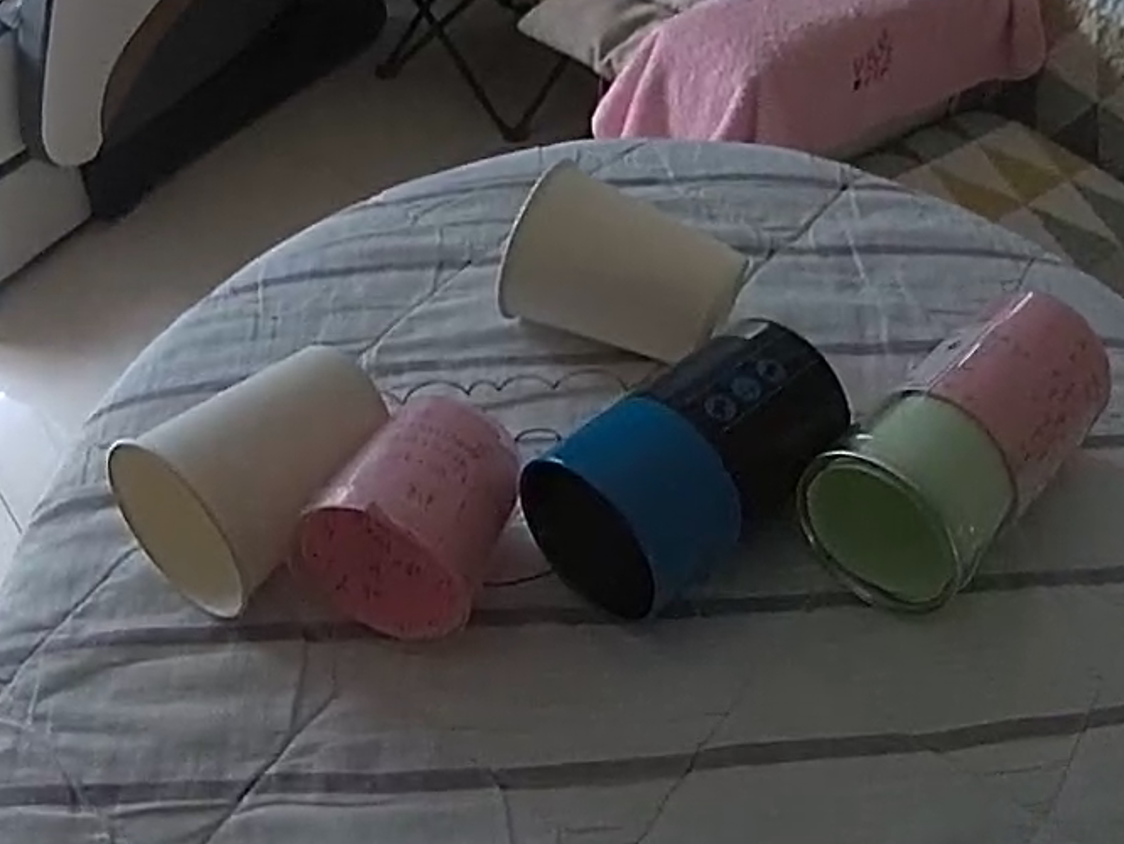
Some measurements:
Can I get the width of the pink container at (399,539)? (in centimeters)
5.5 cm
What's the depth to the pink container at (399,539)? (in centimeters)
31.6 cm
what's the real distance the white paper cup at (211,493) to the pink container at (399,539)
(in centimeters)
6.3 cm
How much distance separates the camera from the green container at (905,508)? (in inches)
12.9 in
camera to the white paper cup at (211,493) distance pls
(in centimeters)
31.8 cm
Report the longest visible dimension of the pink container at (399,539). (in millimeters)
82 mm
